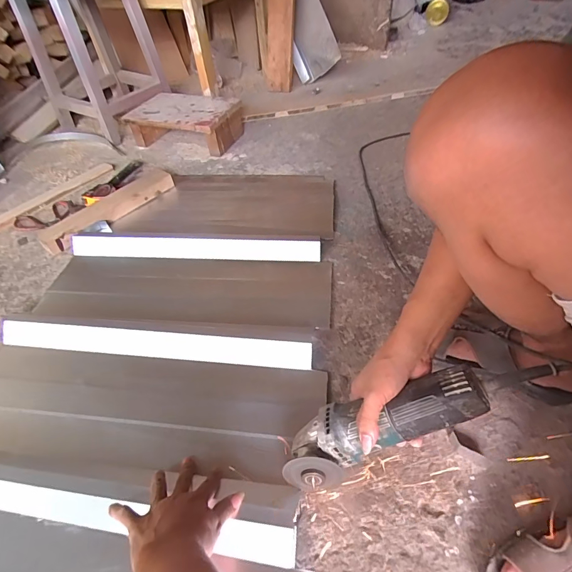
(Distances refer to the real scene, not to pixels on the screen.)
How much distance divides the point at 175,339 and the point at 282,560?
35.9 centimetres

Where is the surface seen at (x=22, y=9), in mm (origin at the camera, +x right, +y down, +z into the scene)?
(-874, -918, 1198)

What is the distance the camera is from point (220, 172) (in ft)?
3.583

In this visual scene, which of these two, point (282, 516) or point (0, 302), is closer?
point (282, 516)

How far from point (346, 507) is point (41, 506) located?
0.402 m

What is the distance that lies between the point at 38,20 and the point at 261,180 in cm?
163.1

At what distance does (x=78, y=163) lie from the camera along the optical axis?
3.949 feet

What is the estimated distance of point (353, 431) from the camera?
0.434 metres

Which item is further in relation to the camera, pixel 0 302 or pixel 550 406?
pixel 0 302

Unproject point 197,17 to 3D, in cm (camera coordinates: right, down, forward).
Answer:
(-29.5, -89.6, 120.6)

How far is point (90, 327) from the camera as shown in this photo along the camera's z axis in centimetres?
65.0

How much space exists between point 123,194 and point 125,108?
0.527 meters

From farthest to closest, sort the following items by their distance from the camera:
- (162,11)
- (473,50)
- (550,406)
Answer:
(473,50) → (162,11) → (550,406)

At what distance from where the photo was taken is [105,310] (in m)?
0.716

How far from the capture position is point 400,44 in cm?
175.4

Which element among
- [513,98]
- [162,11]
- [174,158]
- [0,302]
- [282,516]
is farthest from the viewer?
[162,11]

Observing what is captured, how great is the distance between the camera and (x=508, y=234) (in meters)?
0.248

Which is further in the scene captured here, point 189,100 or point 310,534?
point 189,100

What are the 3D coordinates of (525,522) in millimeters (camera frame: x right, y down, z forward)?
(294, 290, 442)

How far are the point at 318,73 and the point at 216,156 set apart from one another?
69.9 cm

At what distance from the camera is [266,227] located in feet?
2.888

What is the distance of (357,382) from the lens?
0.455 metres

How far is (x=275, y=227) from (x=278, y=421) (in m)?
0.482
